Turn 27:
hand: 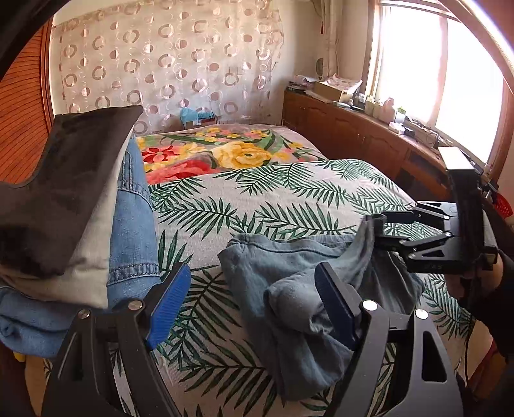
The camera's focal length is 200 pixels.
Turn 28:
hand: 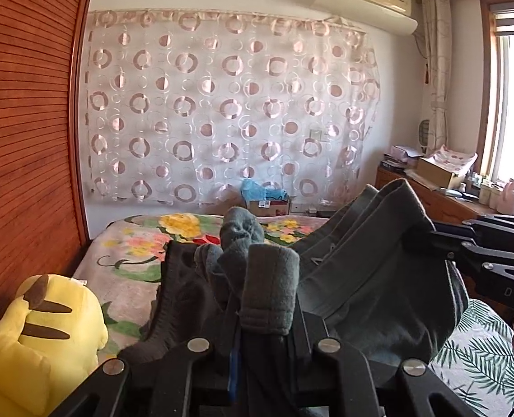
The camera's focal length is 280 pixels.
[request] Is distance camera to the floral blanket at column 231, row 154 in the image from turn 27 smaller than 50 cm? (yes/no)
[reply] No
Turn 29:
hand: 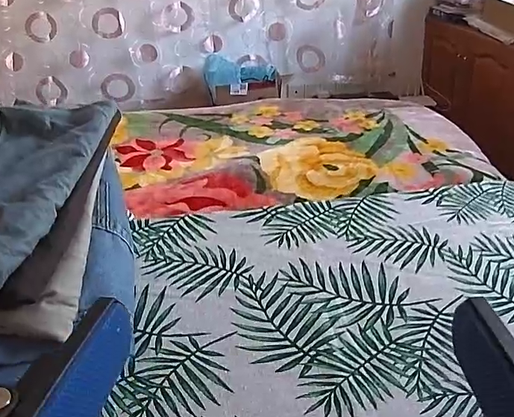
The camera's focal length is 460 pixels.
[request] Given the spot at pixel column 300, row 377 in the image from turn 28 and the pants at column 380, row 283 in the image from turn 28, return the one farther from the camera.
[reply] pants at column 380, row 283 in the image from turn 28
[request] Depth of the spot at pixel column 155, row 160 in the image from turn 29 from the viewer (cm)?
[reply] 119.9
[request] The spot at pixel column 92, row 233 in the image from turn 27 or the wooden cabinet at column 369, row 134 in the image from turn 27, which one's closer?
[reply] spot at pixel column 92, row 233 in the image from turn 27
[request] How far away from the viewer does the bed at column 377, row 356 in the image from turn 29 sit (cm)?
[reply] 33.4
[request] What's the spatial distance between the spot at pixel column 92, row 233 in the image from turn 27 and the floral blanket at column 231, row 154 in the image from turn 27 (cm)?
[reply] 92.1
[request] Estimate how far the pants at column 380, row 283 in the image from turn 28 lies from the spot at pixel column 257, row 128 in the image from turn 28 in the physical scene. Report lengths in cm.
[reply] 189.0
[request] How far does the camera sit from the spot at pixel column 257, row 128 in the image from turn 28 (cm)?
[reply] 194.0
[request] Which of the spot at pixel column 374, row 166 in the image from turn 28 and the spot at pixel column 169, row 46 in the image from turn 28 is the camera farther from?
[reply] spot at pixel column 374, row 166 in the image from turn 28
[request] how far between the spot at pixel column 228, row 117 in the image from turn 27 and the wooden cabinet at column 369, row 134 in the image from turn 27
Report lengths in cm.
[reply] 135.9
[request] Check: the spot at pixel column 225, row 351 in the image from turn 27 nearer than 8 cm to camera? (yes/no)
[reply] No
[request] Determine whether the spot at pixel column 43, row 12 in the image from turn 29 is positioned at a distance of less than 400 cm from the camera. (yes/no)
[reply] Yes
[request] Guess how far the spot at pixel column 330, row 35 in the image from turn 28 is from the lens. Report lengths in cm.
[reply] 174.4
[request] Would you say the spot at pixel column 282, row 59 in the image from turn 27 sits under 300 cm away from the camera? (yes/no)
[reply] Yes
